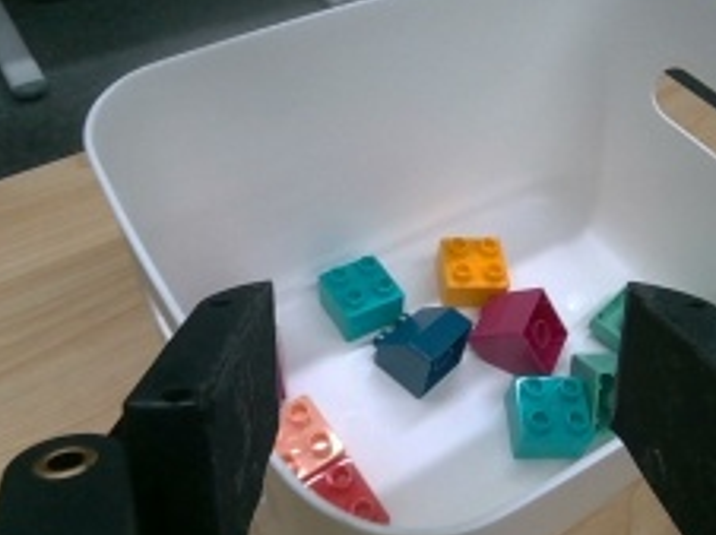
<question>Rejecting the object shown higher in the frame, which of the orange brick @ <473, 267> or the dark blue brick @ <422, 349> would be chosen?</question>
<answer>the dark blue brick</answer>
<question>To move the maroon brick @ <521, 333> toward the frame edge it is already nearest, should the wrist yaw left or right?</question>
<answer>left</answer>
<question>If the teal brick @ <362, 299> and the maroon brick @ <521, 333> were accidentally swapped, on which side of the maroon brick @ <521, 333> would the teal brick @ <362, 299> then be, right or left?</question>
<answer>right</answer>
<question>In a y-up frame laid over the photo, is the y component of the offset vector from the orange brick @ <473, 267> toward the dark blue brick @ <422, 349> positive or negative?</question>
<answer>negative</answer>
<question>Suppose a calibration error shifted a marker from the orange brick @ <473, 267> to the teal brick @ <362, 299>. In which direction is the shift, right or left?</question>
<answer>left</answer>
